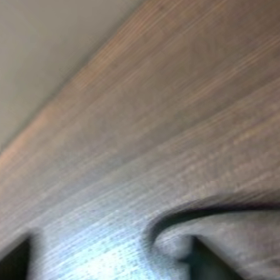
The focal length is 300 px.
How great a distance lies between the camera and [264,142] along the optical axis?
190 mm

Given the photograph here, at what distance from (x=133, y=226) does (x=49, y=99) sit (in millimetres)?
167

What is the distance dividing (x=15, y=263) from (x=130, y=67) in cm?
20.9

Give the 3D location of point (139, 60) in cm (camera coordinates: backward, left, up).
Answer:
(-25.3, 0.1, 6.8)

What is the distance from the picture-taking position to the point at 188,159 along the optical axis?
216mm

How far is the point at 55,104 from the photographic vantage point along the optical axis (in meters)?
0.307

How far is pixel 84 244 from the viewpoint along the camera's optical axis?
10.15 inches

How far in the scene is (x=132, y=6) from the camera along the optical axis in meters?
0.262

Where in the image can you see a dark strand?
(235, 208)

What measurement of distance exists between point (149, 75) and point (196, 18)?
0.056 metres

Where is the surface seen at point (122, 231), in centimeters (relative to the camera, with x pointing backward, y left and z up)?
(-23.8, 1.5, -7.4)

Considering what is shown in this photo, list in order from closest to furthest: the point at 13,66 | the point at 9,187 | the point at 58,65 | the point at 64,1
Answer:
the point at 64,1
the point at 13,66
the point at 58,65
the point at 9,187

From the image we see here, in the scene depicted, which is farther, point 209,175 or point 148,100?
point 148,100

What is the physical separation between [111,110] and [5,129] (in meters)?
0.147

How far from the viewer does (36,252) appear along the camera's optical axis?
8.2 cm

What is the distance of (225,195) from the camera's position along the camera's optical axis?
7.79 inches

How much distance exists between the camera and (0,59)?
0.824ft
